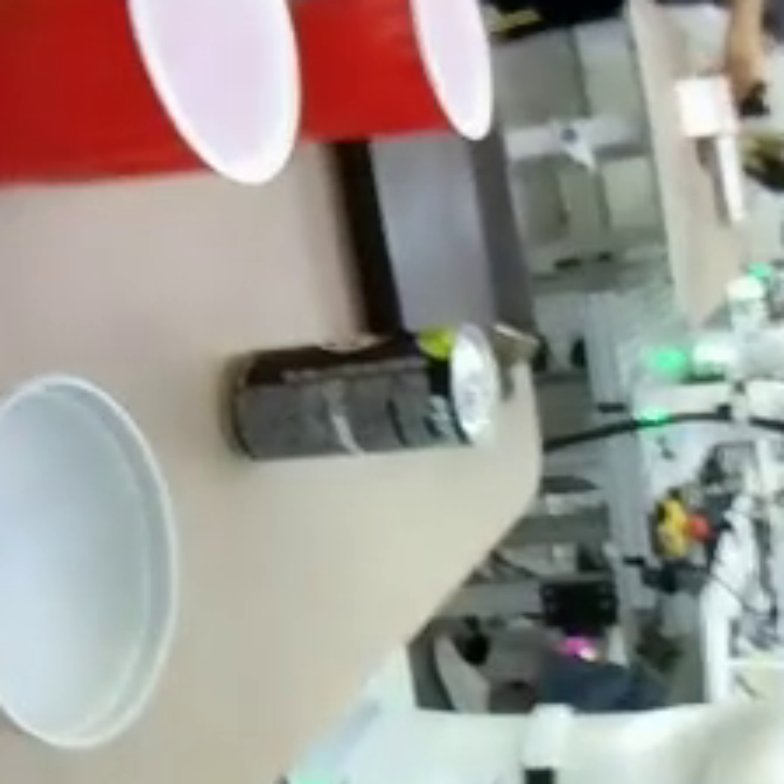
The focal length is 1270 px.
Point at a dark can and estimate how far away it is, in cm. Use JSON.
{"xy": [393, 393], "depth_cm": 53.7}
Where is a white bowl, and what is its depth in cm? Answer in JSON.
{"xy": [36, 554], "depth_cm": 44.1}
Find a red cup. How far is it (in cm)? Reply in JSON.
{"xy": [120, 54], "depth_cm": 33.0}
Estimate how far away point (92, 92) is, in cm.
34.3
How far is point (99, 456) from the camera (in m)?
0.45
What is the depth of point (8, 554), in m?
0.43
